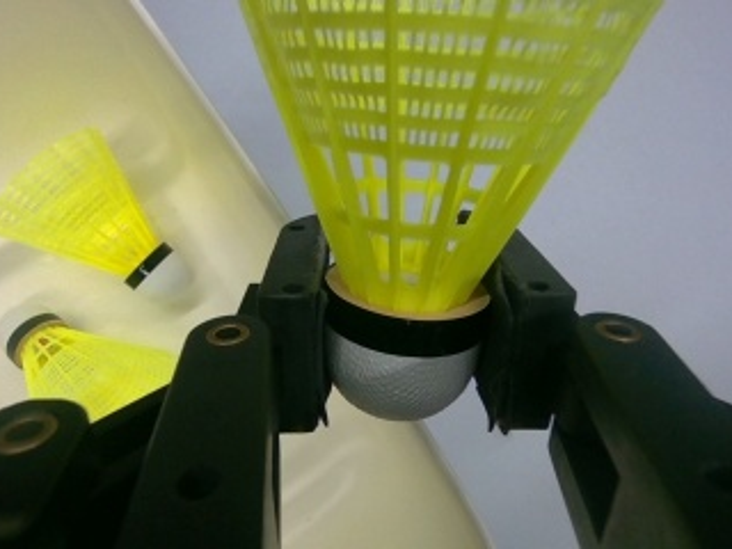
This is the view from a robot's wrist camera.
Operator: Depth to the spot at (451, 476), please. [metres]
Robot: 0.258 m
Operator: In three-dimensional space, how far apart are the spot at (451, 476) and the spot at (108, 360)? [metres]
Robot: 0.176 m
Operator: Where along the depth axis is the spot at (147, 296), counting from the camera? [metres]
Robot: 0.249 m
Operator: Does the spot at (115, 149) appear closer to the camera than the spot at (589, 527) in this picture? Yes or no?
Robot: no
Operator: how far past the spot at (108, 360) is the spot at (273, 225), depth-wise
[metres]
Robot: 0.060 m
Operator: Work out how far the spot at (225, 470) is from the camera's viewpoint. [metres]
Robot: 0.052 m
